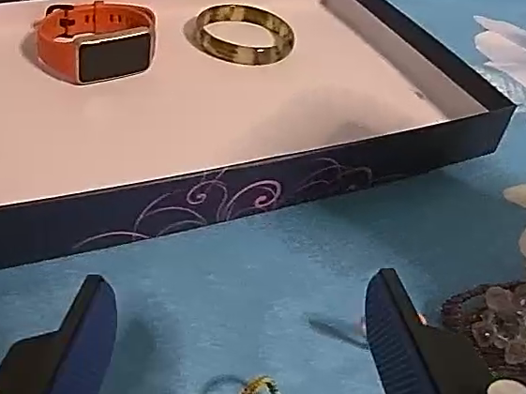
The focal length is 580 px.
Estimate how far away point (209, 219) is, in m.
0.225
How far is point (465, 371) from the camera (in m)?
0.083
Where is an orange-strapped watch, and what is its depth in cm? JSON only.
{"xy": [90, 42], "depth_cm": 27.7}
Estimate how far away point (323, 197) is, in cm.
25.0
